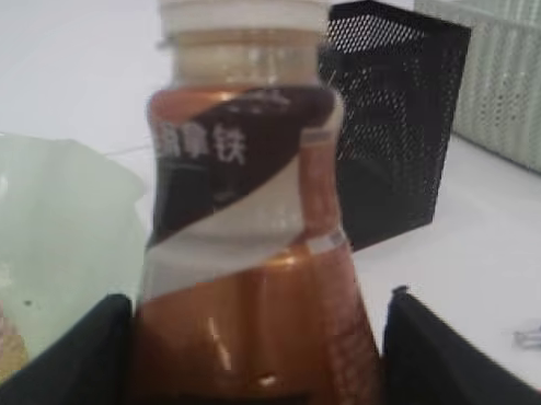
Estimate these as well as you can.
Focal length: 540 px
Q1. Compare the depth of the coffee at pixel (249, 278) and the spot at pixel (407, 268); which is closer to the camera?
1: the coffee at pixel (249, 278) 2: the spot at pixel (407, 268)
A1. 1

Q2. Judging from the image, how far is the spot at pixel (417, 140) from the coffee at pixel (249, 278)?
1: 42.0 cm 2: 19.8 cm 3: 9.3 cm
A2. 2

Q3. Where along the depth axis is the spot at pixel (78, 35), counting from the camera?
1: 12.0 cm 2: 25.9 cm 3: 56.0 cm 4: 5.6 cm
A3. 3

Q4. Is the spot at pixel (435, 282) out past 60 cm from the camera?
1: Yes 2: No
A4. 2

